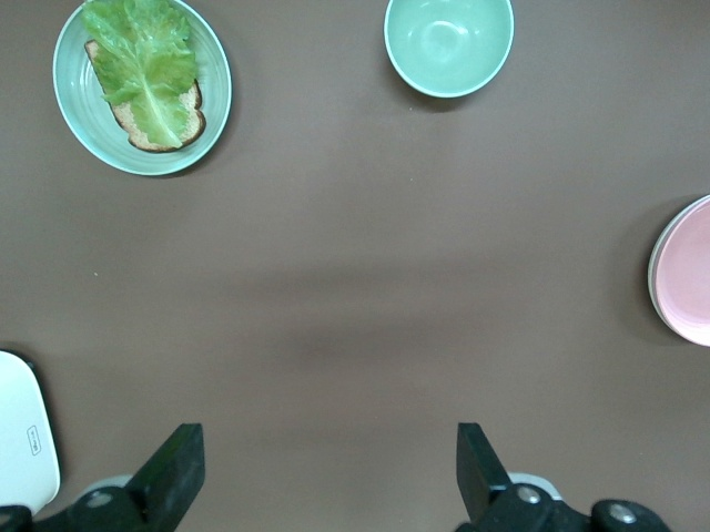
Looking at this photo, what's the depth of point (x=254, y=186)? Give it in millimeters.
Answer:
530 millimetres
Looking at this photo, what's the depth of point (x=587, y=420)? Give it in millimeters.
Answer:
585 millimetres
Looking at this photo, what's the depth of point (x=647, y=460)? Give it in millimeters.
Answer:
595 millimetres
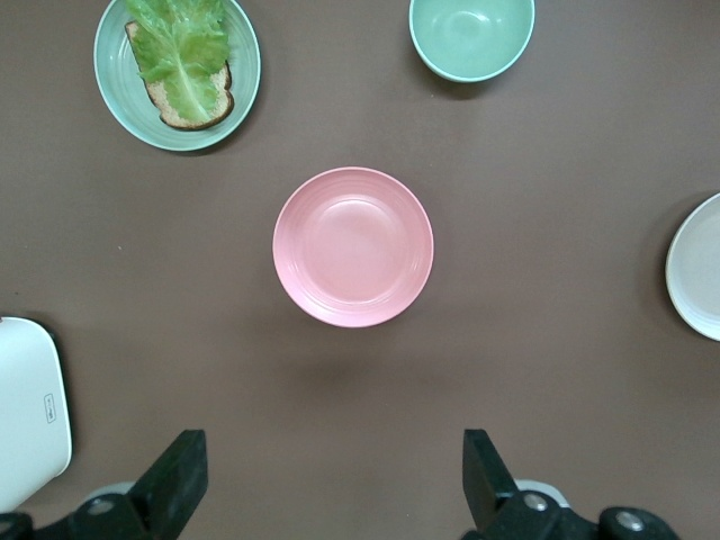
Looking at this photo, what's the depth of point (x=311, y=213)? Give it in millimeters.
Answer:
551 millimetres
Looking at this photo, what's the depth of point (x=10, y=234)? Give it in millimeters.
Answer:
580 millimetres
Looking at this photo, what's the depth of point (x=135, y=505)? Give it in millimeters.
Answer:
111 millimetres
